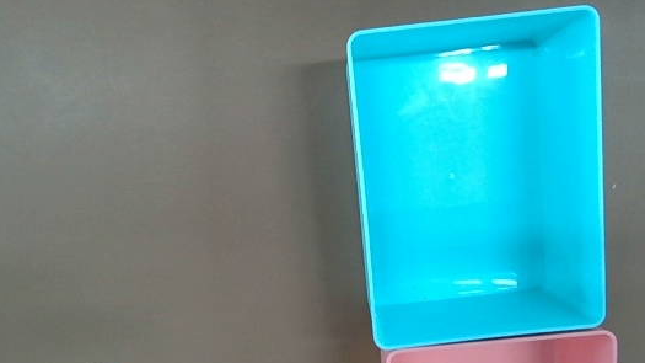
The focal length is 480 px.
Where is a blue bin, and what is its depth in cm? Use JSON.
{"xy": [476, 111], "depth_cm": 55.6}
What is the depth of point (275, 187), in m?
0.568
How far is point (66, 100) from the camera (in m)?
0.555
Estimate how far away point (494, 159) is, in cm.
56.3
